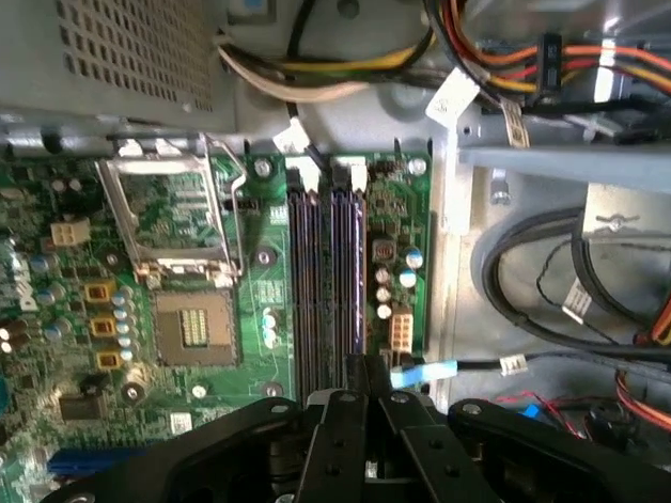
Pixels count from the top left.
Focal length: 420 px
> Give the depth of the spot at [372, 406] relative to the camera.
124 mm
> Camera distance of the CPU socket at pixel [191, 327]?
216 mm
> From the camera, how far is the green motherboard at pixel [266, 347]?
219 mm
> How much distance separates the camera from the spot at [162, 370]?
222 mm
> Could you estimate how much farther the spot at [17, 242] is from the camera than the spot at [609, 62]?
32 mm
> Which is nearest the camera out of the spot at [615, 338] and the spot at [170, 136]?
the spot at [170, 136]
